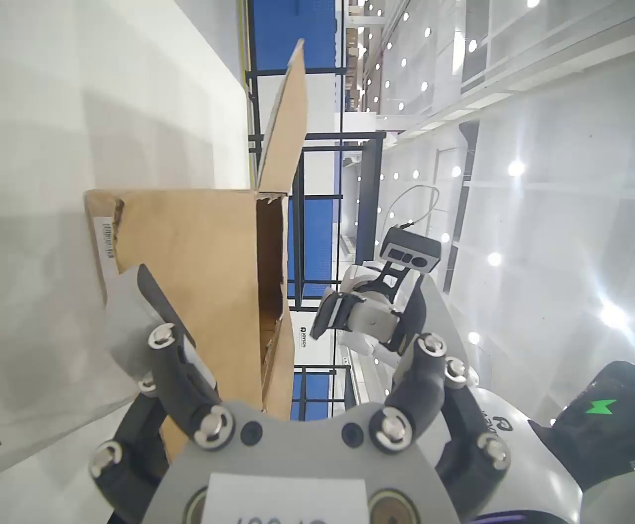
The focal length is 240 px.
What's nearer the camera in this picture, the spot at 338,27 or the spot at 408,378? -> the spot at 408,378
Which one is deeper in the image, the spot at 557,282 or the spot at 273,39? -> the spot at 557,282
camera to the spot at 440,62 distance pls
Give it in m. -> 4.4 meters
Is the spot at 246,452 less than 0.04 meters out from the lens? Yes or no? -> no
What's the range from the camera to the spot at 556,133, in m? -> 3.2 meters
how far is the spot at 557,282 from the spot at 556,133 in real life
Give it in m. -> 2.3 meters
